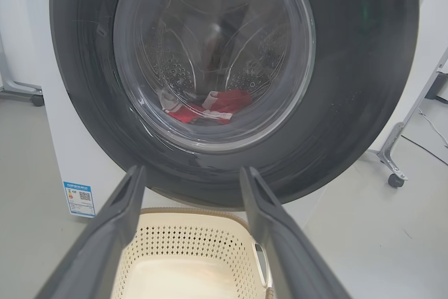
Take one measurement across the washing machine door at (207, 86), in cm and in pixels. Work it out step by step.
Physical size ≈ 47.2 cm
Edge pixels: (65, 86), (404, 86)
Size in pixels = 404 − 65 = 339 px
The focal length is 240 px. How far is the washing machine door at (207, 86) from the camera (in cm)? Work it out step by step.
Depth = focal length × physical size / size in pixels = 240 × 47.2 / 339 = 33.4 cm
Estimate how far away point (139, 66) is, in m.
0.422
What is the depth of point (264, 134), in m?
0.417
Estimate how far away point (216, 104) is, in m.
0.479
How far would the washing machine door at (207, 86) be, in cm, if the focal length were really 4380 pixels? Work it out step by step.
Depth = focal length × physical size / size in pixels = 4380 × 47.2 / 339 = 609.8 cm
